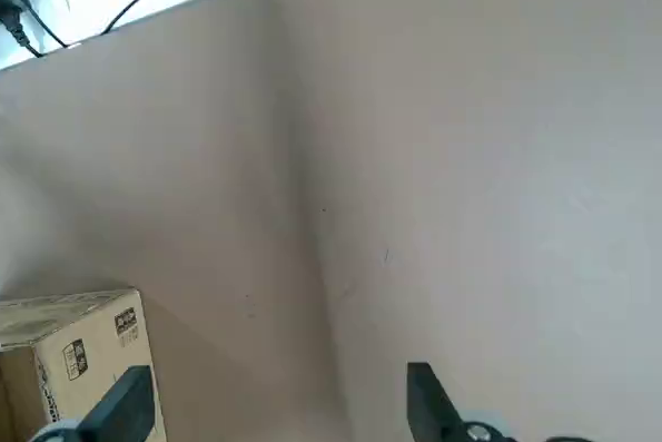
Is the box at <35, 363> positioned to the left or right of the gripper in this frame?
left
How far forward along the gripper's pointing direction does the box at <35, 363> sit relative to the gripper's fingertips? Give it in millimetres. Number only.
230
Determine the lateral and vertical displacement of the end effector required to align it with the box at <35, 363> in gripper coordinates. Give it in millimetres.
left: 246 and down: 110
